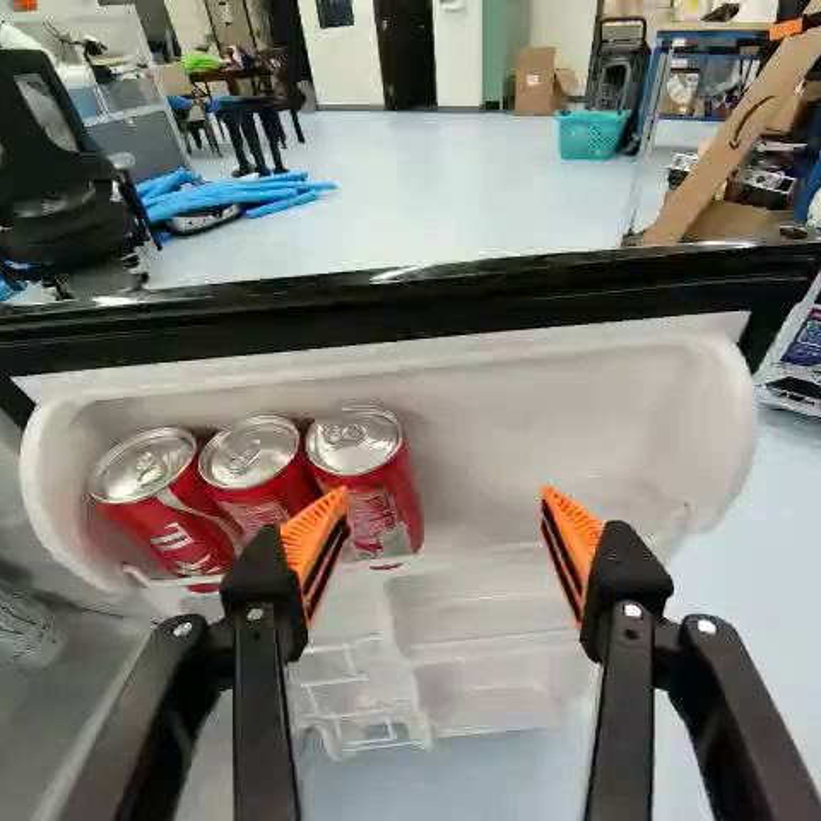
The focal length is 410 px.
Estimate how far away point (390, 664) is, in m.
0.392
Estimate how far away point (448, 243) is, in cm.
234.4
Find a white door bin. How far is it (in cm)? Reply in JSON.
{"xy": [597, 413], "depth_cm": 26.3}
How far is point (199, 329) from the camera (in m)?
0.205
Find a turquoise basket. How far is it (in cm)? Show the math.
Location: (590, 132)
Endpoints: (556, 135), (625, 135)
Span in the image = 625 − 556 = 69 px
Physical span ≈ 54.3 cm
Distance from the camera = focal length × physical span ÷ span in the image = 410 × 54.3 ÷ 69 = 322.7 cm
